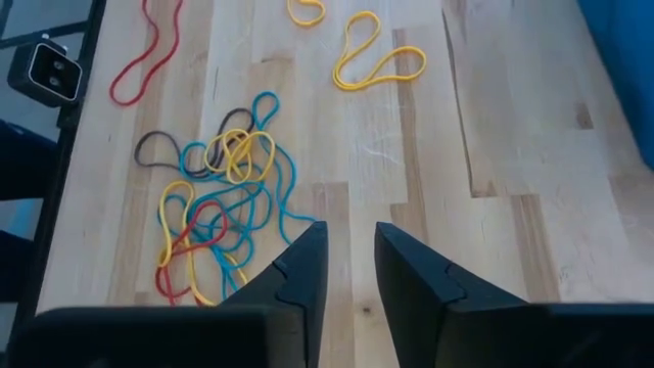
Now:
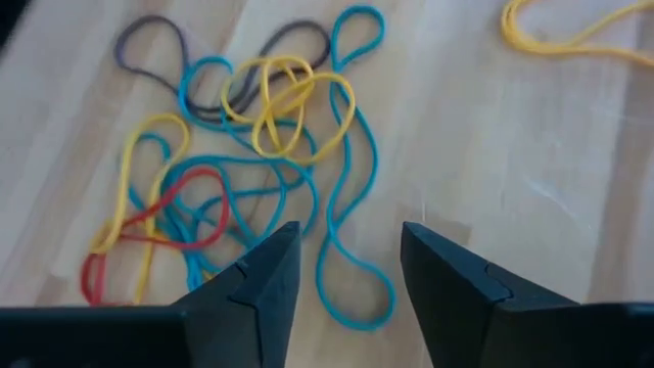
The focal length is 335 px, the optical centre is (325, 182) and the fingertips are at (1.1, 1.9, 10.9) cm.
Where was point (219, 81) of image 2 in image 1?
[200, 154]
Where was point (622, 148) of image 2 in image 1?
[403, 121]
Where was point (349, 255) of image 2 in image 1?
[293, 215]
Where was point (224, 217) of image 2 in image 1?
[225, 222]
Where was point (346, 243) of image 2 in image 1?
[290, 211]
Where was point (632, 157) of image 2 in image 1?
[408, 124]
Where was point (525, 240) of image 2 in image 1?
[373, 179]
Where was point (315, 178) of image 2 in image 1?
[266, 185]
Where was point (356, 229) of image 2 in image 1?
[293, 203]
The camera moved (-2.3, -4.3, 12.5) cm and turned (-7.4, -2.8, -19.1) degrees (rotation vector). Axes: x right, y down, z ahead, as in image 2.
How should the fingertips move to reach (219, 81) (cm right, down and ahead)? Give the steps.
In image 1: (200, 154)
Lens distortion: small
Corrected for the turn = (200, 154) rotated by (7.4, 2.8, 19.1) degrees = (238, 74)
Disparity in x = 238 − 219 = 19 px
Pixels from centre = 238 − 325 = -87 px
Depth = (focal length × move right − pixels from centre × move ahead) ÷ disparity = (335 × (-2.3) − (-87) × 12.5) ÷ 19 = (-770.5 − (-1087.5)) ÷ 19 = 317 ÷ 19 = 16.7 cm
Right of the camera = (x − centre x) × depth ÷ focal length = (219 − 325) × 16.7 ÷ 335 = -5.3 cm
Down from the camera = (y − centre y) × depth ÷ focal length = (81 − 182) × 16.7 ÷ 335 = -5.0 cm
From the fingertips = (right, down, depth) − fingertips = (-5.3, -5.0, 16.7) − (1.1, 1.9, 10.9) = (-6.4, -6.9, 5.8) cm
Would closing now pinch that exact spot? no
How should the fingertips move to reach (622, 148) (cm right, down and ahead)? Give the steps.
In image 1: (403, 121)
Lens distortion: small
Corrected for the turn = (403, 121) rotated by (7.4, 2.8, 19.1) degrees = (446, 108)
Disparity in x = 446 − 622 = -176 px
Pixels from centre = 446 − 325 = 121 px
Depth = (focal length × move right − pixels from centre × move ahead) ÷ disparity = (335 × (-2.3) − 121 × 12.5) ÷ (-176) = (-770.5 − 1512.5) ÷ (-176) = -2283 ÷ (-176) = 13.0 cm
Right of the camera ≈ 11.7 cm
Down from the camera ≈ -1.3 cm
From the fingertips = (right, down, depth) − fingertips = (11.7, -1.3, 13.0) − (1.1, 1.9, 10.9) = (10.6, -3.2, 2.1) cm
Would closing now pinch that exact spot? no
